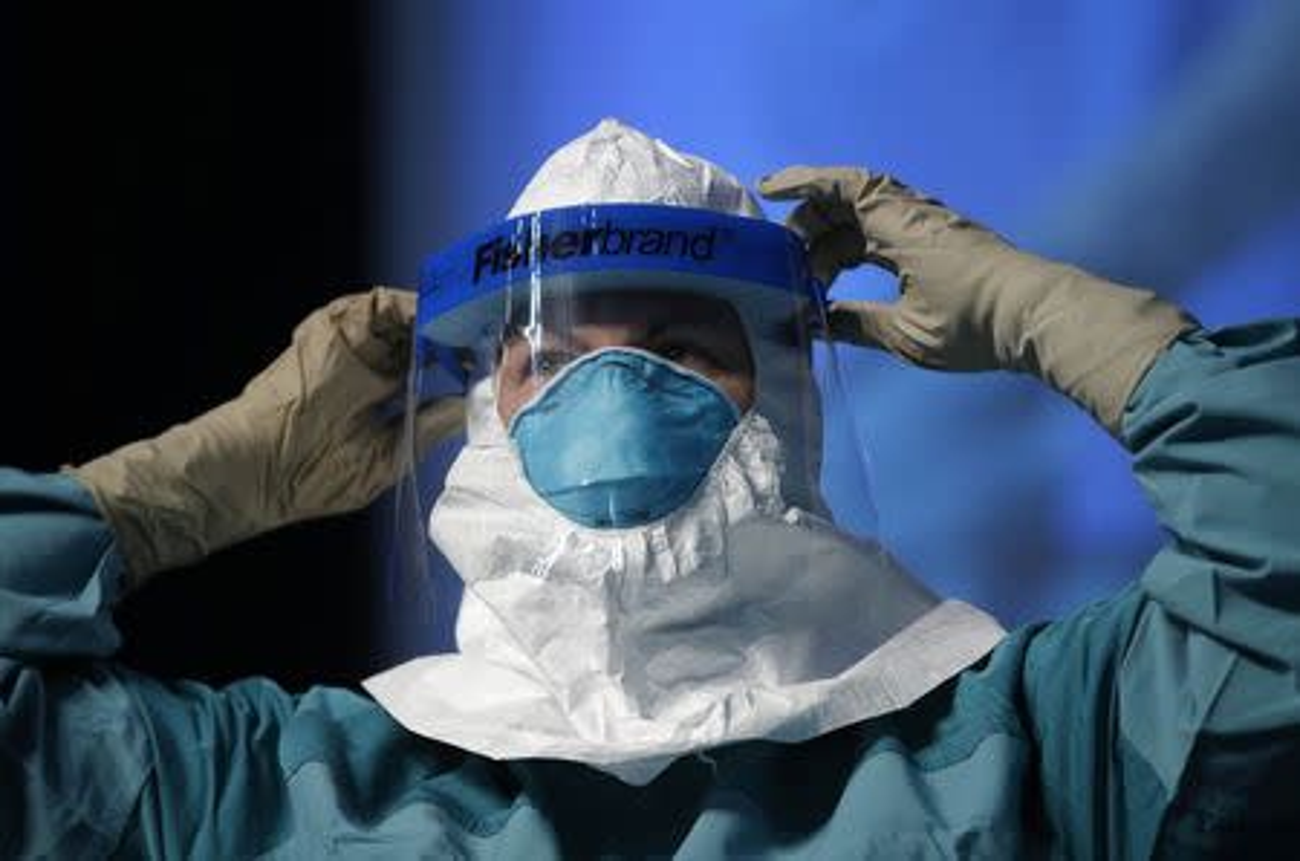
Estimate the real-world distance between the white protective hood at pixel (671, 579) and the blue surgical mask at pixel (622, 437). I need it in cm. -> 8.1 cm
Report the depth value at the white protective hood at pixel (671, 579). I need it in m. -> 1.370 m
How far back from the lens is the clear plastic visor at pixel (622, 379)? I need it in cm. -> 140.5 cm
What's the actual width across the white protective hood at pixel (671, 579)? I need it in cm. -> 32.3 cm
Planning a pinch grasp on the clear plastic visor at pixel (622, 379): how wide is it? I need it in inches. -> 9.6 in
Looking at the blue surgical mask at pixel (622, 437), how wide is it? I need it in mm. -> 121 mm
